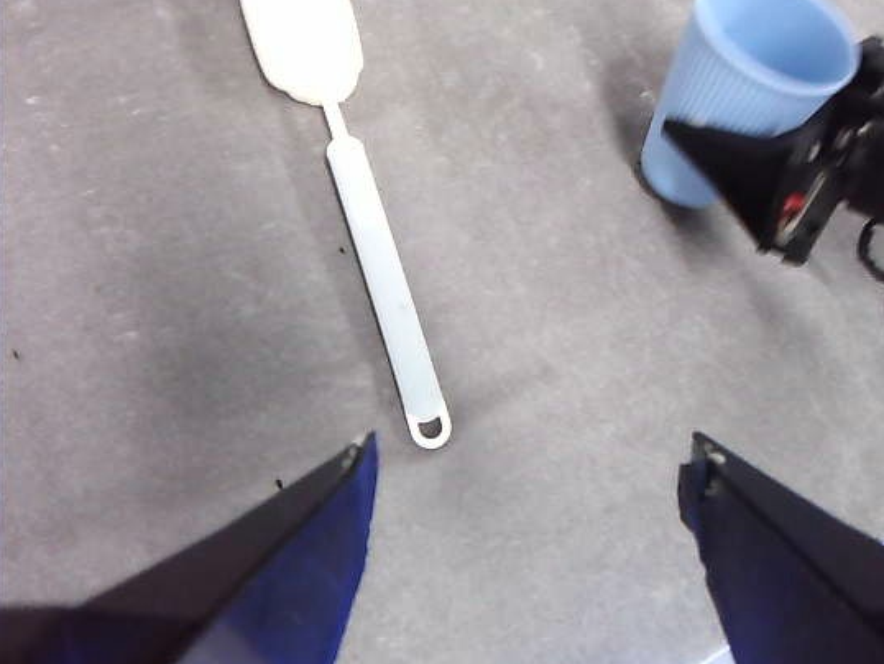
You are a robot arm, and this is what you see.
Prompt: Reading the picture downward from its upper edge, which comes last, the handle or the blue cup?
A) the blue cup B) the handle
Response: B

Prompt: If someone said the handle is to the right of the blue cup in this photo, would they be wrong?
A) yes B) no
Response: A

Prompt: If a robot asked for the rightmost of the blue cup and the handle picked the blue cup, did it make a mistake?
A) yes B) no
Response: B

